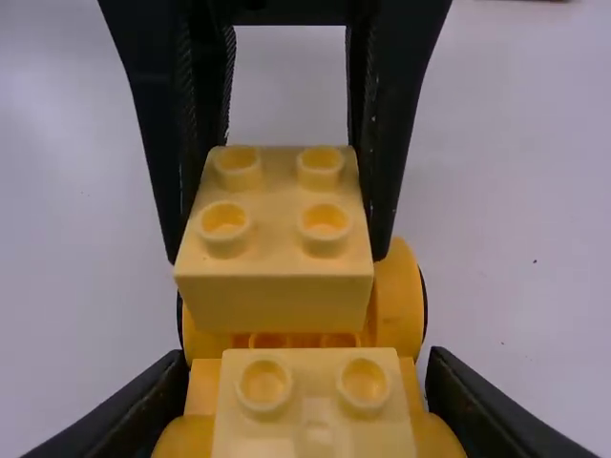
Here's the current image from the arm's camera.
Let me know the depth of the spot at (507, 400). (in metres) Looks like 0.066 m.
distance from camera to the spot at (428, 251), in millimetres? That's 141 mm.
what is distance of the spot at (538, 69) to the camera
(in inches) 10.1 in, roughly.
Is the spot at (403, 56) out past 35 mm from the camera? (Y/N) Y
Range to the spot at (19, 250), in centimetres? I'd say 13.2 cm.
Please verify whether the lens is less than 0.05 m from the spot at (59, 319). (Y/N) N
